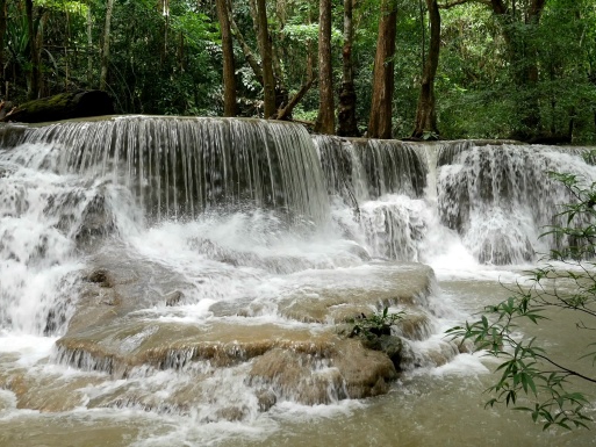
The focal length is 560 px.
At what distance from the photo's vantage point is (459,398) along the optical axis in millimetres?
3814

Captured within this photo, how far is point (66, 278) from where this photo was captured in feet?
20.8

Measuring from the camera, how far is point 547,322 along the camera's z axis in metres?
5.54

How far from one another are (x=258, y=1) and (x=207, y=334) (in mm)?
8694

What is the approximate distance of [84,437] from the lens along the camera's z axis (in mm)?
3434

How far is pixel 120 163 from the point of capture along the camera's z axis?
331 inches

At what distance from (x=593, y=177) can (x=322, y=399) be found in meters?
8.95

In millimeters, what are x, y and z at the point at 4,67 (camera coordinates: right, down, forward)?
(-6894, -3654, 13440)

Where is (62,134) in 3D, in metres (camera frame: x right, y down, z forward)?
(-3.55, -1.35, 8.60)

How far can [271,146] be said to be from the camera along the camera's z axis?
30.8 ft

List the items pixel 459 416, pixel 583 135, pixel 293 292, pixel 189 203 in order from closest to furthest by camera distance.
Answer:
pixel 459 416, pixel 293 292, pixel 189 203, pixel 583 135

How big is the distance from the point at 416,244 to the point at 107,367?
688 centimetres

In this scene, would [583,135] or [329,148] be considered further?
[583,135]

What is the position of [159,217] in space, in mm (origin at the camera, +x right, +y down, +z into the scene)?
(-2016, -84, 8288)

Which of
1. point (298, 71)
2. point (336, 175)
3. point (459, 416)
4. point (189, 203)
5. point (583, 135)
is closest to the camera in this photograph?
point (459, 416)

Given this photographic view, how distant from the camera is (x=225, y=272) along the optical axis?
6.71 meters

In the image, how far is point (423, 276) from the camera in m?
6.29

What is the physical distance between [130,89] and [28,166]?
8.82 m

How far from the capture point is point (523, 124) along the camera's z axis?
45.4 feet

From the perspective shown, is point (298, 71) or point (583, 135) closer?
point (583, 135)

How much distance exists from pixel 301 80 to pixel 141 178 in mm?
12280

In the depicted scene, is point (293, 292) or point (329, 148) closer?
point (293, 292)

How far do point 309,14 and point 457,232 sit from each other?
9731 millimetres
